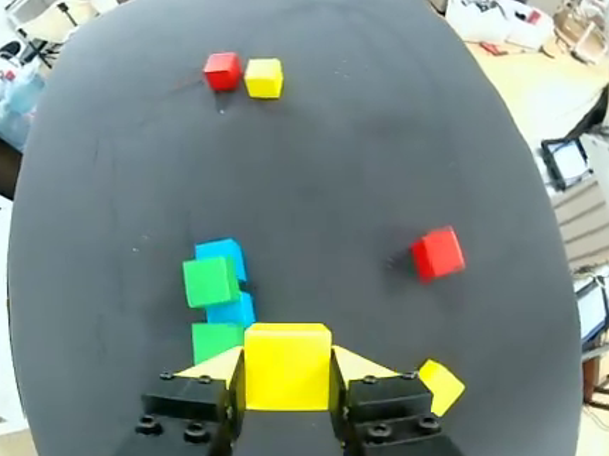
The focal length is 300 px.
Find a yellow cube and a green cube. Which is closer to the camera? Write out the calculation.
Yellow cube: at (264, 76), depth ≈ 26.3 cm
Green cube: at (211, 280), depth ≈ 18.8 cm
Comparison: 18.8 < 26.3
Answer: green cube
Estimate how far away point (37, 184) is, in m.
0.304
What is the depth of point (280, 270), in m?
0.246
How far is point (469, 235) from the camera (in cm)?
23.6
